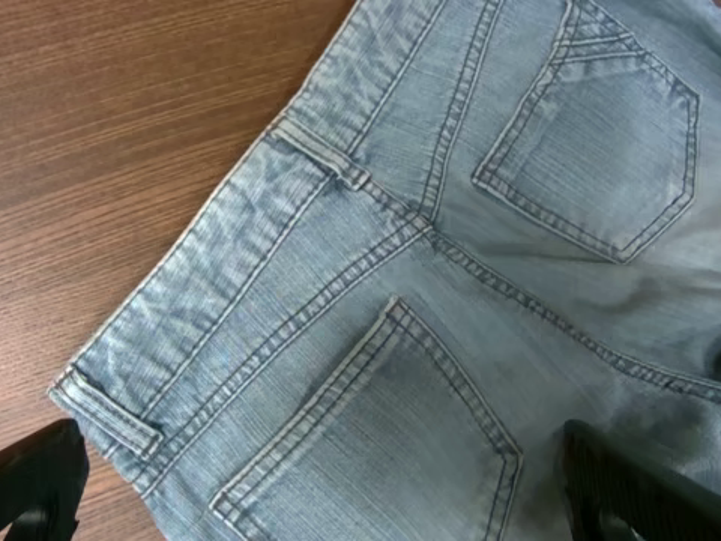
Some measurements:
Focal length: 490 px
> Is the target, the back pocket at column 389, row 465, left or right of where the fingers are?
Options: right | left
right
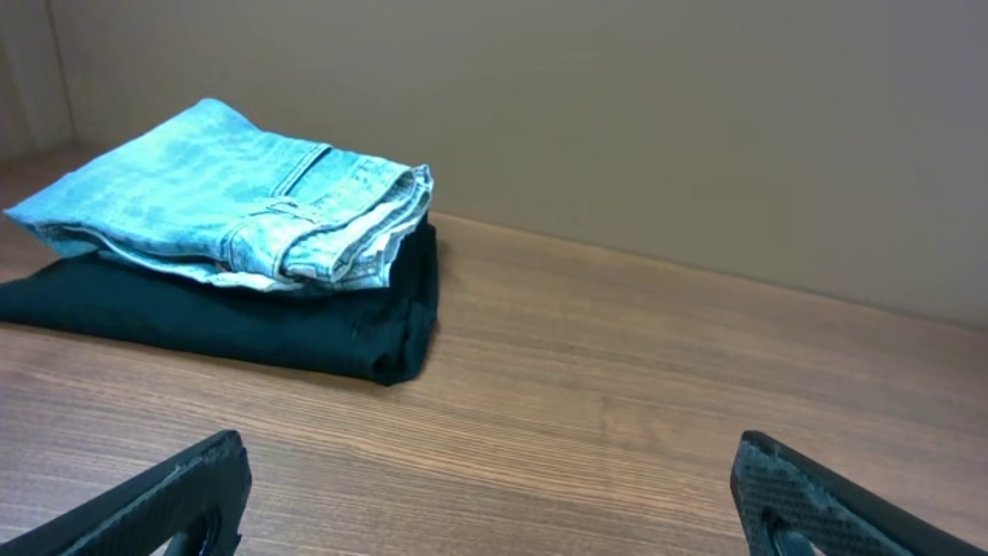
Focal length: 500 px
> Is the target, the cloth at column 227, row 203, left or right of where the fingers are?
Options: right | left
left
